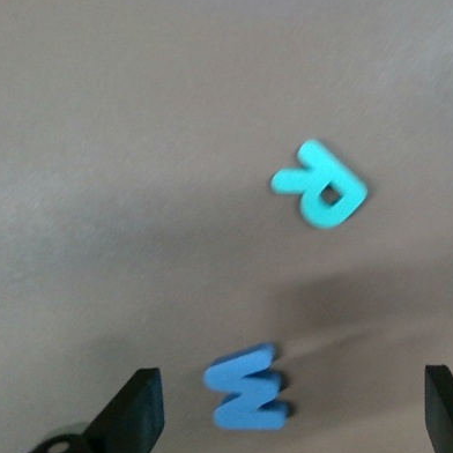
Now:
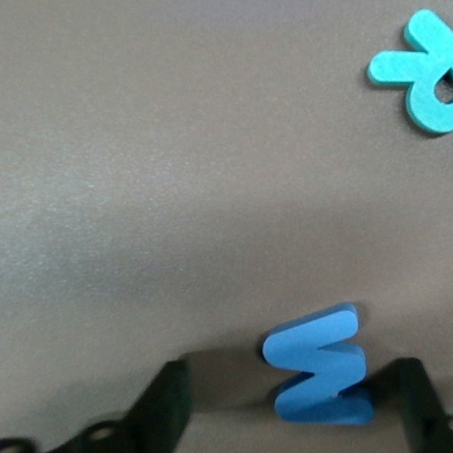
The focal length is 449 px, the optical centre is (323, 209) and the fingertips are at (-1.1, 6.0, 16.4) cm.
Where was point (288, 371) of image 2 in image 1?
[222, 393]
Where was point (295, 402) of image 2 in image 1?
[227, 414]
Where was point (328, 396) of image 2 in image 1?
[252, 410]
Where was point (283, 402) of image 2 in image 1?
[219, 414]
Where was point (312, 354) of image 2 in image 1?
[239, 380]
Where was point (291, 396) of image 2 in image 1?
[225, 410]
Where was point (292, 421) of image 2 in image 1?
[226, 426]
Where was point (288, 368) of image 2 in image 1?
[222, 390]
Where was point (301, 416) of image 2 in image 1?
[232, 423]
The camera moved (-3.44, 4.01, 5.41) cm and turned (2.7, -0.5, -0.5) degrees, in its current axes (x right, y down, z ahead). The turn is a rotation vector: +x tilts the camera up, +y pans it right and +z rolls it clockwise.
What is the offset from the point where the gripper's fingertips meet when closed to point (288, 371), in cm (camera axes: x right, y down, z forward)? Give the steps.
In image 1: (222, 393)
Lens distortion: small
Without the rotation = (222, 393) rotated by (-2.7, 0.5, 0.5) degrees = (222, 417)
Shift in x = 222 - 288 = -66 px
Pixels from centre = 222 - 323 = -101 px
Depth = (focal length * move right - pixels from centre * move ahead) / shift = (449 * (-3.44) - (-101) * 5.41) / (-66) = (-1544.56 - (-546.41)) / (-66) = -998.15 / (-66) = 15.1 cm
Right of the camera = (x - centre x) * depth / focal length = (288 - 323) * 15.1 / 449 = -1.2 cm
Down from the camera = (y - centre y) * depth / focal length = (371 - 209) * 15.1 / 449 = 5.4 cm
From the fingertips = (right, down, depth) - fingertips = (-1.2, 5.4, 15.1) - (-1.1, 6.0, 16.4) = (-0.1, -0.6, -1.3) cm
Would closing now pinch that exact spot? yes
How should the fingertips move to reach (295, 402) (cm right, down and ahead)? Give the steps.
In image 1: (227, 414)
Lens distortion: small
Without the rotation = (227, 414) rotated by (-2.7, 0.5, 0.5) degrees = (227, 439)
Shift in x = 227 - 295 = -68 px
Pixels from centre = 227 - 323 = -96 px
Depth = (focal length * move right - pixels from centre * move ahead) / shift = (449 * (-3.44) - (-96) * 5.41) / (-68) = (-1544.56 - (-519.36)) / (-68) = -1025.2 / (-68) = 15.1 cm
Right of the camera = (x - centre x) * depth / focal length = (295 - 323) * 15.1 / 449 = -0.9 cm
Down from the camera = (y - centre y) * depth / focal length = (402 - 209) * 15.1 / 449 = 6.5 cm
From the fingertips = (right, down, depth) - fingertips = (-0.9, 6.5, 15.1) - (-1.1, 6.0, 16.4) = (0.2, 0.5, -1.3) cm
Would closing now pinch that exact spot? yes
